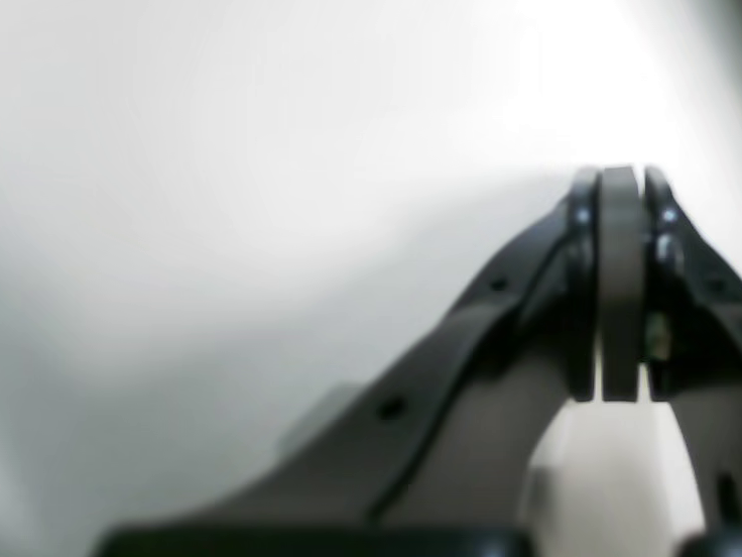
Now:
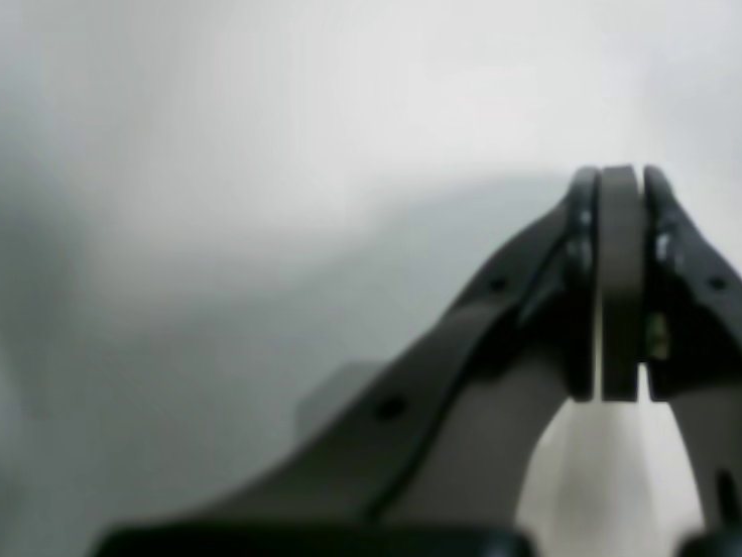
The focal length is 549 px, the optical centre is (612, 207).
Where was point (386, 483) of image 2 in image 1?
on the gripper
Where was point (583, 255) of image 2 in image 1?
on the gripper
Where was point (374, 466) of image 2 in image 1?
on the gripper
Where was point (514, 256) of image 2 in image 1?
on the gripper
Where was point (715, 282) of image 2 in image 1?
on the gripper
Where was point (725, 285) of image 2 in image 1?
on the gripper
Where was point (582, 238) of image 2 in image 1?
on the gripper
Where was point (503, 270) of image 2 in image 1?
on the gripper
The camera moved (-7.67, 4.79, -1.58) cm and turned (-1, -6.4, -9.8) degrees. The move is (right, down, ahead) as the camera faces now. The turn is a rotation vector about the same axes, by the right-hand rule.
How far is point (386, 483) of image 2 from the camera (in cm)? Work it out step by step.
In image 1: it moves with the camera, so can't triangulate
Estimated depth ≈ 5.3 cm
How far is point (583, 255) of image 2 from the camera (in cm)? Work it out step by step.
In image 1: it moves with the camera, so can't triangulate
Estimated depth ≈ 9.6 cm
